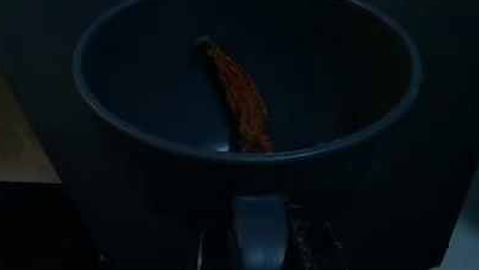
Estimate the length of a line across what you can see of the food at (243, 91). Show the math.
Physical size ≈ 1.2 cm
Edge pixels: (226, 98), (256, 86)
Size in pixels = √((256 − 226)² + (98 − 86)²) = 32 px
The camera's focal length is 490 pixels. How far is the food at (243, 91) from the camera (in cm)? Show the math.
Distance from the camera = focal length × physical size / size in pixels = 490 × 1.2 / 32 = 18.4 cm
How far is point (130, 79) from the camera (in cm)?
16.7
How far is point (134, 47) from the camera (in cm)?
16.7
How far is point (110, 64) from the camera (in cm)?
15.7
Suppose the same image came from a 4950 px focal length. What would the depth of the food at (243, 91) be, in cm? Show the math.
Distance from the camera = focal length × physical size / size in pixels = 4950 × 1.2 / 32 = 185.6 cm
